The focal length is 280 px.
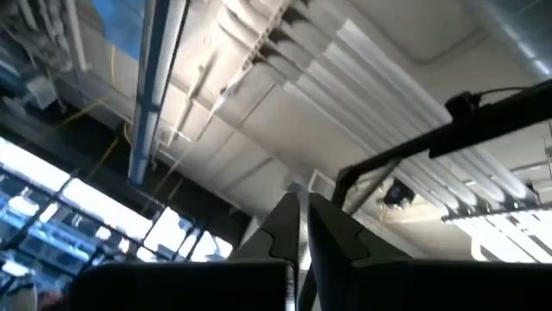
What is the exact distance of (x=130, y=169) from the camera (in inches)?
144.96

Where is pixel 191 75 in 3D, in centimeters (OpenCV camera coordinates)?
(-92.0, -87.6, 295.4)

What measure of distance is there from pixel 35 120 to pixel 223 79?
10.543ft

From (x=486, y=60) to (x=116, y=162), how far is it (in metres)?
4.744

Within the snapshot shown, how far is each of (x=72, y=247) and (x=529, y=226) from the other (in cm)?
507.2

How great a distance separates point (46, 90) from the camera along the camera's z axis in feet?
12.806

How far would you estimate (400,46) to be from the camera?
186.0cm

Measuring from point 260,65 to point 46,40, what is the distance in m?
3.143

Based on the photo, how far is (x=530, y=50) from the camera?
43.05 inches

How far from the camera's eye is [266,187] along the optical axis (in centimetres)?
449.0

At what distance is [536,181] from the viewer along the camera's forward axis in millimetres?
2403

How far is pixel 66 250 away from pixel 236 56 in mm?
3503

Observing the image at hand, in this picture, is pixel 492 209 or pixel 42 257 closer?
pixel 492 209

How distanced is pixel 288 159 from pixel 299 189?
48.0 cm

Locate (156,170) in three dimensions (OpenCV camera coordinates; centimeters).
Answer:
(-207.3, 21.0, 476.2)

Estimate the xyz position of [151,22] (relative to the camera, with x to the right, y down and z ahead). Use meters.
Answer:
(-0.670, -0.720, 1.466)

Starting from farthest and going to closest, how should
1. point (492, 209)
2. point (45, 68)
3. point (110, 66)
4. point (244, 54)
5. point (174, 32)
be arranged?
point (45, 68) → point (110, 66) → point (492, 209) → point (244, 54) → point (174, 32)

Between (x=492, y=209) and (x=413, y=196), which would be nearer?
(x=492, y=209)

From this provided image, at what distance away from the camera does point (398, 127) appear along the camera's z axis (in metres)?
1.841

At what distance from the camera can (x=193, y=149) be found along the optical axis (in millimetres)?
4360

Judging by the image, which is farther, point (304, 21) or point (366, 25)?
point (366, 25)

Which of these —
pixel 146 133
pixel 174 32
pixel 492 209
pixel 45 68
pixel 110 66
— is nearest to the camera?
pixel 174 32

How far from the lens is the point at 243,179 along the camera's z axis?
4.545 metres
